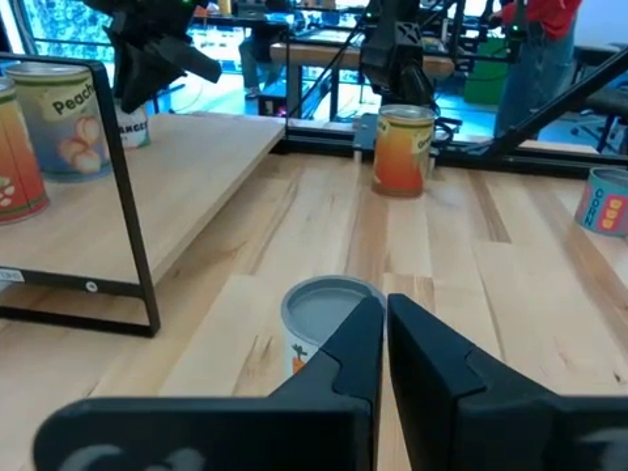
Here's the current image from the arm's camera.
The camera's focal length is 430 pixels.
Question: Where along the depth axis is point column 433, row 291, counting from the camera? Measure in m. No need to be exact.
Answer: 0.36

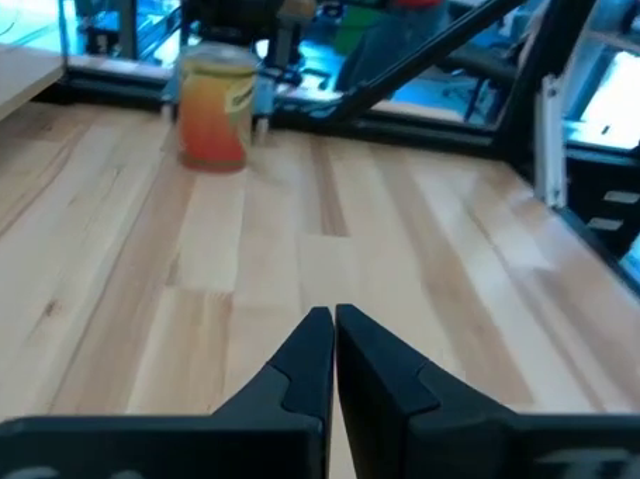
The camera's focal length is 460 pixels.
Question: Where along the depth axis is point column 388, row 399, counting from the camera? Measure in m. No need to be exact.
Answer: 0.07

